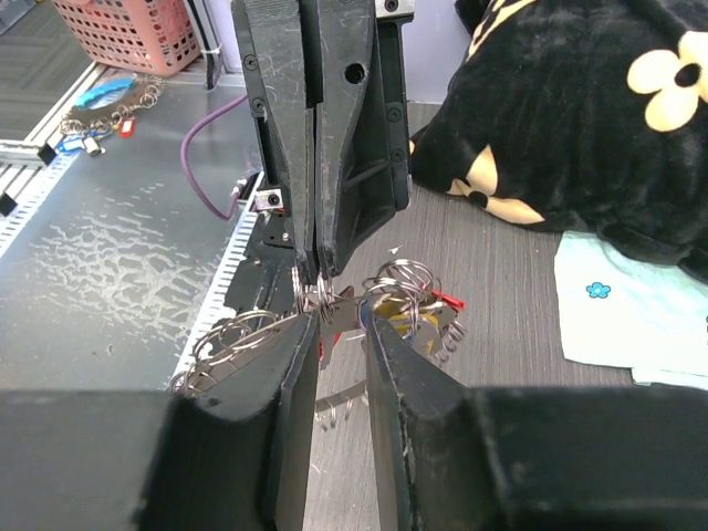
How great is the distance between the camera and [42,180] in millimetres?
717

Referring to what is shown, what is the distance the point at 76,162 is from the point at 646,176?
839 mm

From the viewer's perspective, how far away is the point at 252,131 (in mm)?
749

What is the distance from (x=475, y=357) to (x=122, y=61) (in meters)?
0.862

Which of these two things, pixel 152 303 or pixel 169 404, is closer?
pixel 169 404

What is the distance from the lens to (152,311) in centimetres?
56.4

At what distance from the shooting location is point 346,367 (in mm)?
506

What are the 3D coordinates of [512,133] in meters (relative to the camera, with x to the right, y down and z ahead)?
(0.198, -0.165, 0.521)

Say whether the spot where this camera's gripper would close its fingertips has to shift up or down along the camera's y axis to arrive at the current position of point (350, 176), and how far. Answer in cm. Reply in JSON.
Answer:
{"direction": "up", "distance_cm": 5.5}

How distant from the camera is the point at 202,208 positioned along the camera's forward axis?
0.657 metres

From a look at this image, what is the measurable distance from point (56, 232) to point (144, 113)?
0.283m

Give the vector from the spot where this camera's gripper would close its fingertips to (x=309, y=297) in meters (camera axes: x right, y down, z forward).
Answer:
(-0.011, -0.009, 0.003)

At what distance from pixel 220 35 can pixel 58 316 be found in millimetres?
559

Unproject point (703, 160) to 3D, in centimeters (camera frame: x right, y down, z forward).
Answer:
(36.1, -11.1, 43.8)

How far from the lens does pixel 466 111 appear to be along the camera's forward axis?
0.548m

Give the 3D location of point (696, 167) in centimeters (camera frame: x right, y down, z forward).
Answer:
(35.8, -10.6, 44.2)

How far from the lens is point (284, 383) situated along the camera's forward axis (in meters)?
0.086

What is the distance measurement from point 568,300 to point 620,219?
117mm

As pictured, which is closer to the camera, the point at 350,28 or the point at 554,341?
the point at 350,28

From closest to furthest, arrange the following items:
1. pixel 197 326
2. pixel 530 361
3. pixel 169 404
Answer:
1. pixel 169 404
2. pixel 530 361
3. pixel 197 326

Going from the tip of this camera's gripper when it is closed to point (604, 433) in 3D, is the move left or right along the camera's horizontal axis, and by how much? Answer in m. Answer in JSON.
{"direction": "right", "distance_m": 0.022}

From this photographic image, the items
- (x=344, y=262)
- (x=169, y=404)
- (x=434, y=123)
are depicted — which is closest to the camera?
(x=169, y=404)

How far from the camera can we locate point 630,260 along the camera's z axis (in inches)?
21.45

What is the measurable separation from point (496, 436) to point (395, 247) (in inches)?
22.26

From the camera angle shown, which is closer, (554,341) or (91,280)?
(554,341)

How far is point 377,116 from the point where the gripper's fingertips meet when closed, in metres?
0.095

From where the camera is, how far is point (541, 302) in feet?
1.750
